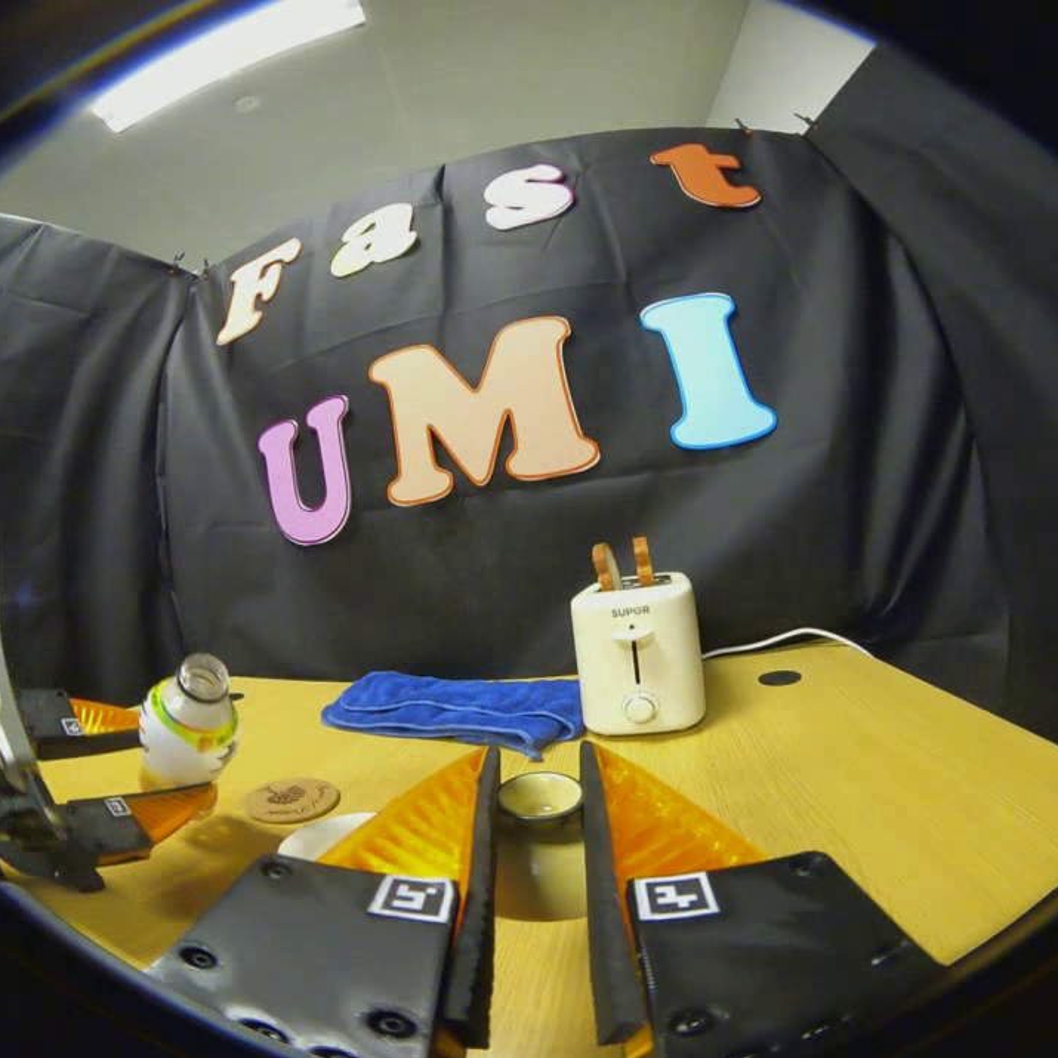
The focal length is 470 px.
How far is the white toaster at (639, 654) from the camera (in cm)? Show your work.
True span ~ 12.0 cm
Endpoints: (577, 661), (699, 649)
Span in pixels = sqrt((699 - 577)**2 + (661 - 649)**2) = 123 px
Distance from the camera = focal length * true span / span in pixels = 470 * 12.0 / 123 = 45.9 cm
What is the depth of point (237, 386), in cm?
97.9
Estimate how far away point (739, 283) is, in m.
0.680
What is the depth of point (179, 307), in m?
1.058
